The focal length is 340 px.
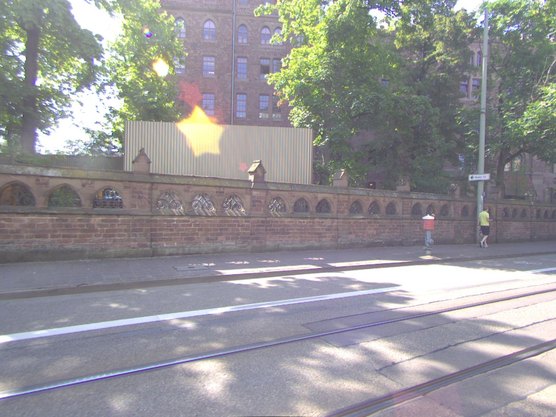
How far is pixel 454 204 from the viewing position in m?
16.6

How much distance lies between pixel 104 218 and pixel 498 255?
1362 centimetres

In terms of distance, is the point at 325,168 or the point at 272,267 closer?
the point at 272,267

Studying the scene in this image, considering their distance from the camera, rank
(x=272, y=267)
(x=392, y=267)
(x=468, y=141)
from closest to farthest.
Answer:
1. (x=272, y=267)
2. (x=392, y=267)
3. (x=468, y=141)

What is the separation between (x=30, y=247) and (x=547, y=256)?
16.4m

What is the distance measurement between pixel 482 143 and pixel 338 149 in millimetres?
11396

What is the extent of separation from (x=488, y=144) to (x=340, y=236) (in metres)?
13.6

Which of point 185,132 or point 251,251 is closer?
point 251,251

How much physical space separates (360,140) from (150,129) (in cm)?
2037

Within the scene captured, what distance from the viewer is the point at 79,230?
8.55m

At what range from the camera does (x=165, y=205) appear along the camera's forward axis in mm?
9667

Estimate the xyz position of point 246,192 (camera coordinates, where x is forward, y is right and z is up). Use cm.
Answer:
(1079, -100, 48)

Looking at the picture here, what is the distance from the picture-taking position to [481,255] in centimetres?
1278

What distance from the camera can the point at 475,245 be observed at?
595 inches

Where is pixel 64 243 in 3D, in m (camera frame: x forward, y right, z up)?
(8.41, -5.28, -0.83)

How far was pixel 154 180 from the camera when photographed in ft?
30.8

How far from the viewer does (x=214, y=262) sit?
8.75 metres

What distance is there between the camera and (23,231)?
8.00 metres

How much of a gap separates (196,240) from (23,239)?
13.5 feet

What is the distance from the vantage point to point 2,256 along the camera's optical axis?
25.5ft

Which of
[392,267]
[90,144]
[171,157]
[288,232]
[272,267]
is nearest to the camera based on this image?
[272,267]

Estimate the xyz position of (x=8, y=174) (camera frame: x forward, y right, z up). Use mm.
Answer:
(7829, -6203, 745)
